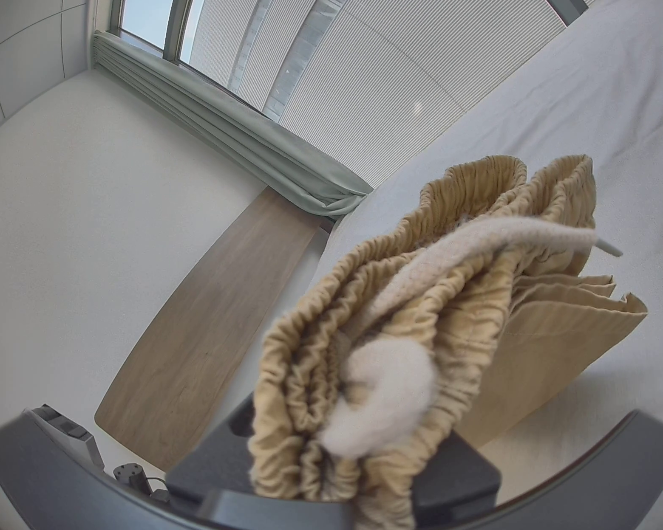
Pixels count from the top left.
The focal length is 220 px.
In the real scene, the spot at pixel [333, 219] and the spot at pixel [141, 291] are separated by 108.5 centimetres, point to point.
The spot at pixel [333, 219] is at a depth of 134.5 centimetres.
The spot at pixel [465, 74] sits 61.8 centimetres from the camera.
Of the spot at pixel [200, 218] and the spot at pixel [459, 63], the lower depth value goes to the spot at pixel [459, 63].
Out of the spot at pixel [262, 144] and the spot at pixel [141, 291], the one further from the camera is the spot at pixel [262, 144].
